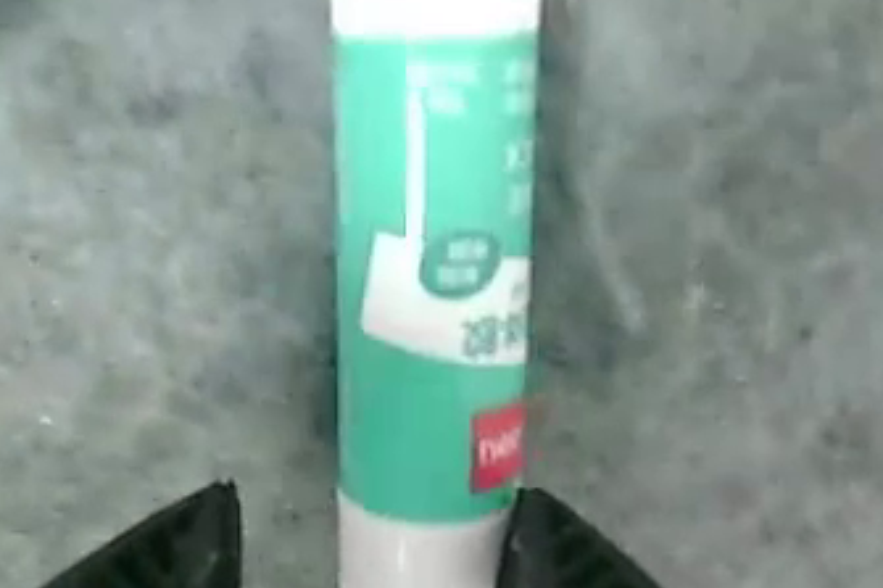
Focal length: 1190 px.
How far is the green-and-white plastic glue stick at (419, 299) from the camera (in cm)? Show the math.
Real size ≈ 2.1 cm
Endpoints: (336, 299), (528, 299)
Apparent size = 528 - 336 = 192 px
Depth = focal length · real size / apparent size = 1190 · 2.1 / 192 = 13.0 cm
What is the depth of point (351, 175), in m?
0.122
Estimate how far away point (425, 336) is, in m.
0.123
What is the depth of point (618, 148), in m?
0.133
